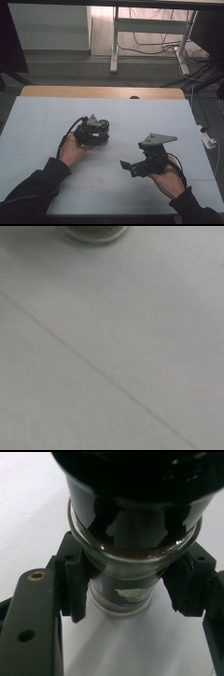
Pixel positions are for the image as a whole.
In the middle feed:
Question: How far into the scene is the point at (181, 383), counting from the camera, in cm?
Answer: Close to 22.6cm.

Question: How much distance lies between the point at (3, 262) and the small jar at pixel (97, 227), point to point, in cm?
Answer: They're about 5.3cm apart.

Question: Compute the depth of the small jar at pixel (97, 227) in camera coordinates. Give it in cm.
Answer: Around 25.1cm.

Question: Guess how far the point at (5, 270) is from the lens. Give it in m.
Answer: I'd say 0.251m.

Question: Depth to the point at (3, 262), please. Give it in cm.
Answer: The depth is 25.4cm.

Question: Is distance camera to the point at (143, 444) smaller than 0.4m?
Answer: yes

